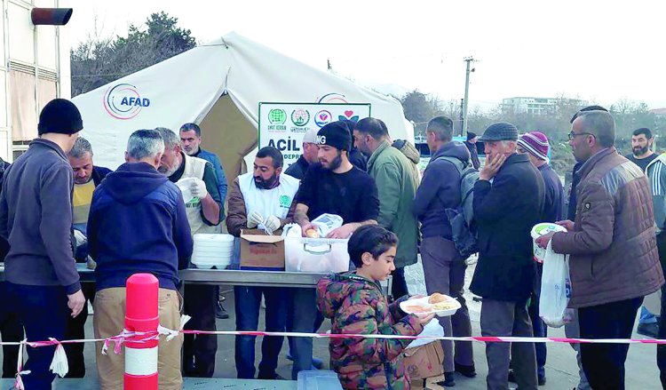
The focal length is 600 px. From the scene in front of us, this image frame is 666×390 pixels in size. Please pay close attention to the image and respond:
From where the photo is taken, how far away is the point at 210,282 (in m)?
3.89

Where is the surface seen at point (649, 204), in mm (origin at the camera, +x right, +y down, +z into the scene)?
(2045, 63, 3854)

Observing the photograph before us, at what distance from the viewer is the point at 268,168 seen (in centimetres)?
463

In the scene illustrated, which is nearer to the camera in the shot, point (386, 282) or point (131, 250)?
point (131, 250)

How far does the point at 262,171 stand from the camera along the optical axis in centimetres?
464

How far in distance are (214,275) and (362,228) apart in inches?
41.8

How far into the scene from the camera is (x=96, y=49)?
33406mm

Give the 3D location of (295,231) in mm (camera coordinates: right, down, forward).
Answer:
(-262, 253, 4148)

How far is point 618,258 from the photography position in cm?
376

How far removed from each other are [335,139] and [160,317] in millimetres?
1928

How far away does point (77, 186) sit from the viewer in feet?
14.6

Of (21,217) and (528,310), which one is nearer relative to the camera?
(21,217)

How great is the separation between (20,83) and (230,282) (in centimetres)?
853

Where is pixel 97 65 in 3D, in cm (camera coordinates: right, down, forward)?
(-1269, -698, 3212)

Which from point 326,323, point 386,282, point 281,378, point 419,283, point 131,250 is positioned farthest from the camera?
point 419,283

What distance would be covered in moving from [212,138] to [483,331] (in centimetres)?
629

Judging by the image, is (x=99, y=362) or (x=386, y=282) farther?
(x=386, y=282)

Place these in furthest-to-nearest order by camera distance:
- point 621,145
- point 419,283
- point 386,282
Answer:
point 621,145
point 419,283
point 386,282

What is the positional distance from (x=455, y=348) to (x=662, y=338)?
6.13ft

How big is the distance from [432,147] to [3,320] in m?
3.80

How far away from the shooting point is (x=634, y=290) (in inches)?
147

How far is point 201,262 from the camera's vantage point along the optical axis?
3.92 metres

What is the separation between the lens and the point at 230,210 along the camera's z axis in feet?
15.3
